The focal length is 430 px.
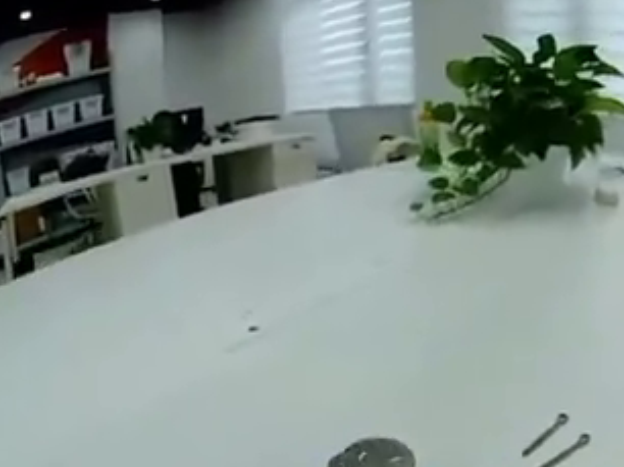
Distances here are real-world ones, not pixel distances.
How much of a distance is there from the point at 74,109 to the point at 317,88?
2.820m

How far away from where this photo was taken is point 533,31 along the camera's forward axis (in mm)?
2150

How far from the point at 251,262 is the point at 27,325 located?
36.0 cm

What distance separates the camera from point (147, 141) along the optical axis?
311.4 cm

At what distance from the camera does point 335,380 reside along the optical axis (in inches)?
13.53

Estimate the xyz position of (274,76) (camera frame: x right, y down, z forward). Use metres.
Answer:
(-0.419, -1.630, 4.272)

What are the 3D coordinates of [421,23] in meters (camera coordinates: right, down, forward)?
(0.721, -1.530, 2.771)

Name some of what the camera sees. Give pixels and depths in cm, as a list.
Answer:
- potted plant [514, 123]: 73.3 cm

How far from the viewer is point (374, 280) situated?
53.0cm

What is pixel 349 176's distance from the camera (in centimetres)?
126.2

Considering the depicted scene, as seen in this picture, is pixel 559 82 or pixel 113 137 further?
pixel 113 137

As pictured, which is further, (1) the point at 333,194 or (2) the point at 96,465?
(1) the point at 333,194

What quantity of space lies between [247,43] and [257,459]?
4894 millimetres

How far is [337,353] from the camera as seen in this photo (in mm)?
382

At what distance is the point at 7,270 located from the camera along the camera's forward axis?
235.1 centimetres

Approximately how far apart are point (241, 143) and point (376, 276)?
282.3 cm

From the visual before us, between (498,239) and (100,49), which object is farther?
(100,49)

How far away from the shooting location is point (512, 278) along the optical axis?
48.7 cm
